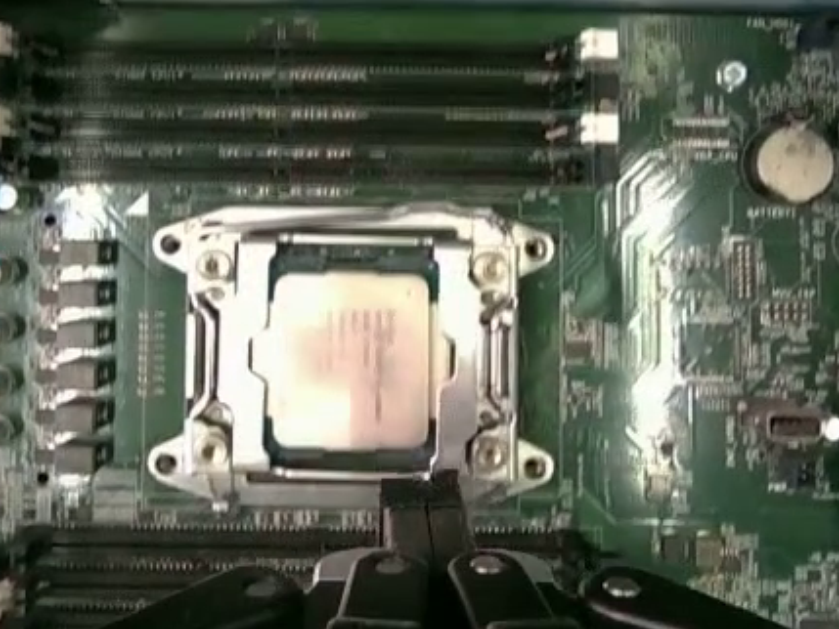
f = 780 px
Prompt: If this photo were printed on thin paper and viewed from the printed side, on which side would the coin battery near x=787, y=161 be: left or right? Return JSON.
Response: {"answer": "right"}

Prompt: To fix the centring error on the coin battery near x=787, y=161, should the camera be rotated left or right? Return JSON.
Response: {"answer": "right"}

